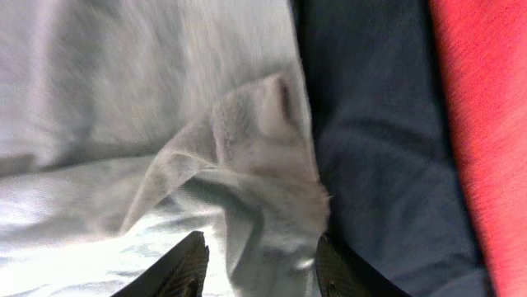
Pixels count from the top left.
1. left shift needed to align gripper with the fabric @ 480,27? Return a boolean.
false
2. From the gripper's perspective, how far above or below its aim is the fabric @ 480,27?
0.071 m up in the tool frame.
